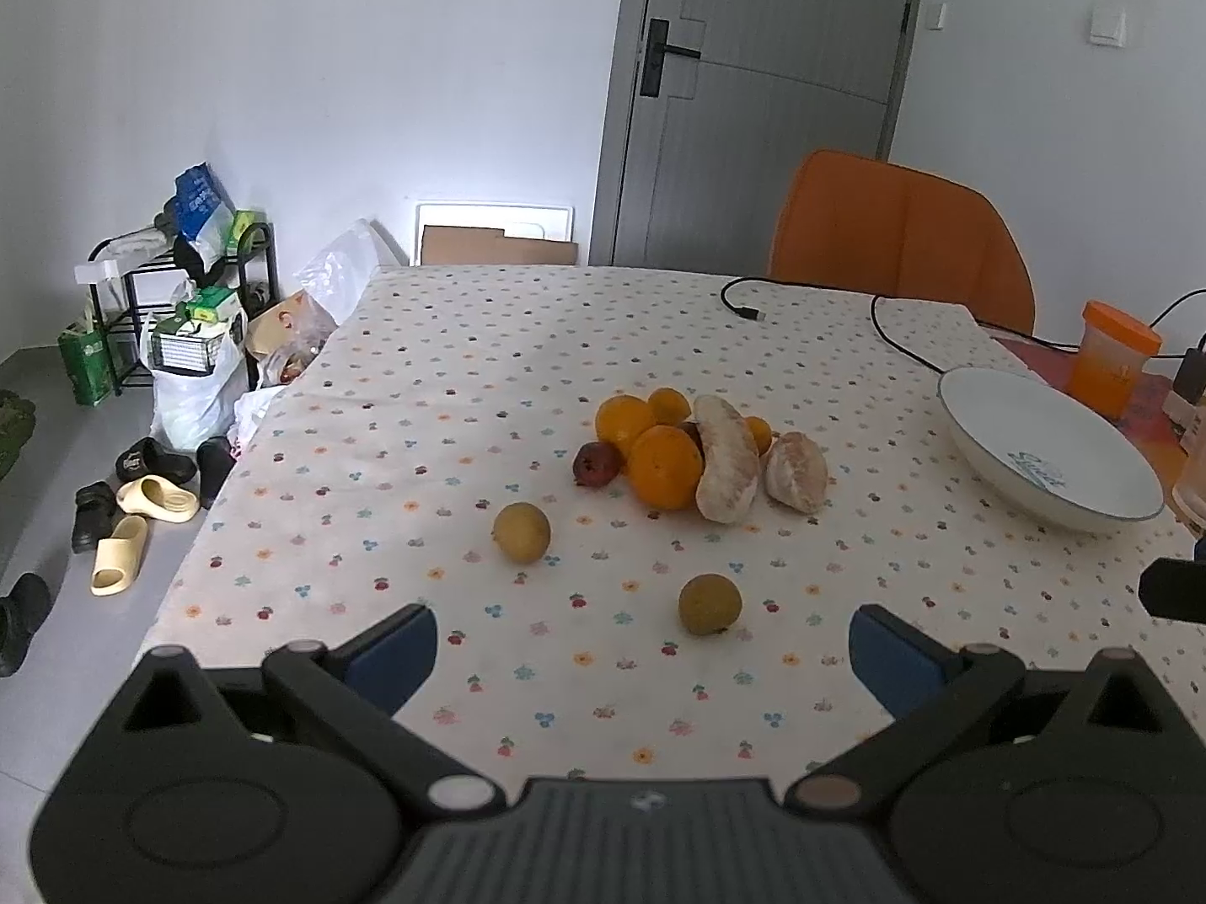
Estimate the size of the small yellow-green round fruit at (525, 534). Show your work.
Physical span ≈ 2.8 cm
Edges: (501, 510), (544, 553)
Span in the image = √((544 − 501)² + (553 − 510)²) = 61 px
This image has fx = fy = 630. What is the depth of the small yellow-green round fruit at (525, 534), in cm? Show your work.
Distance from the camera = focal length × physical span / span in the image = 630 × 2.8 / 61 = 28.9 cm
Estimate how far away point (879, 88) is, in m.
1.592
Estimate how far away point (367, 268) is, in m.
1.487
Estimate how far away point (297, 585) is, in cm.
25.1
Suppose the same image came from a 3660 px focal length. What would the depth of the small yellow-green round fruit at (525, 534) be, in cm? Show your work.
Distance from the camera = focal length × physical span / span in the image = 3660 × 2.8 / 61 = 168.0 cm
